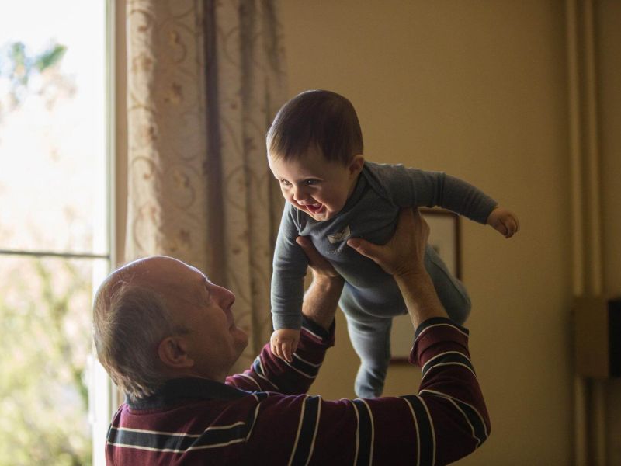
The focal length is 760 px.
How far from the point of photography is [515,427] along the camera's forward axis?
11.9ft

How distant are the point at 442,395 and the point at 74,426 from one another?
5.68 feet

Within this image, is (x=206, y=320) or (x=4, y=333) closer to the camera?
(x=206, y=320)

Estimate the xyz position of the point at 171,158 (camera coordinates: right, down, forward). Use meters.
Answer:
(-0.45, -0.24, 2.45)

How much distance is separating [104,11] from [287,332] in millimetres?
1690

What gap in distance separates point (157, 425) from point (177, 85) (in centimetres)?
149

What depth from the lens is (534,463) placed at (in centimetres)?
369

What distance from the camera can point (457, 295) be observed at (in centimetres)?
157

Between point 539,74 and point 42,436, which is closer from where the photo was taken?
point 42,436

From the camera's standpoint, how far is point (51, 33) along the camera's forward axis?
2.60 metres

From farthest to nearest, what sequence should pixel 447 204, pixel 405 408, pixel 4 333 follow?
1. pixel 4 333
2. pixel 447 204
3. pixel 405 408

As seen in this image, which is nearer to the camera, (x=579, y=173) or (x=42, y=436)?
(x=42, y=436)

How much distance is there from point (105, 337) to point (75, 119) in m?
1.56

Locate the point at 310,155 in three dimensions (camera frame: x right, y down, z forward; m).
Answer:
(0.00, -0.14, 1.37)

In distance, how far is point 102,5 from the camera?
2.70m

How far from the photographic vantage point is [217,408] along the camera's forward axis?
4.08 ft

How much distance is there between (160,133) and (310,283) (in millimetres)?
830

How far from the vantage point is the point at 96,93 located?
8.86ft

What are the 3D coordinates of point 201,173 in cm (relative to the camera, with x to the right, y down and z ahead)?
(-36, -20, 251)

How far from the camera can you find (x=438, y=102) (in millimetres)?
3506

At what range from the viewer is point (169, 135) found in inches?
96.8

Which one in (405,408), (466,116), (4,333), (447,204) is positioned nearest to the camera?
(405,408)

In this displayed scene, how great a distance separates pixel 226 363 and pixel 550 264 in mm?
2817
